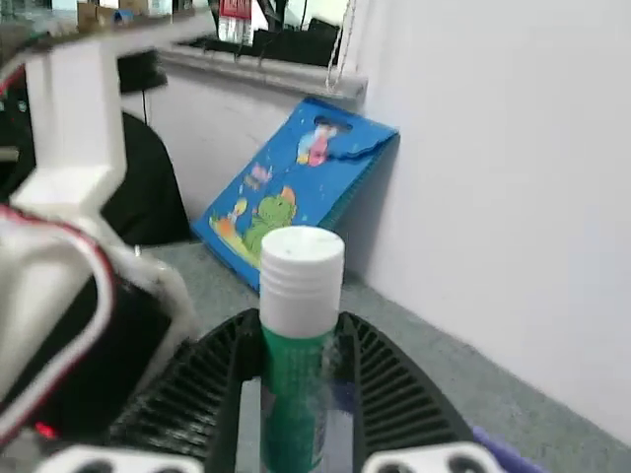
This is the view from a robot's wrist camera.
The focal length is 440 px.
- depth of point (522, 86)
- 444 millimetres
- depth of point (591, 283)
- 409 millimetres
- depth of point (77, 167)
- 113 millimetres
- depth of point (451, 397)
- 420 millimetres
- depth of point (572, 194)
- 415 millimetres
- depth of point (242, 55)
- 816 millimetres
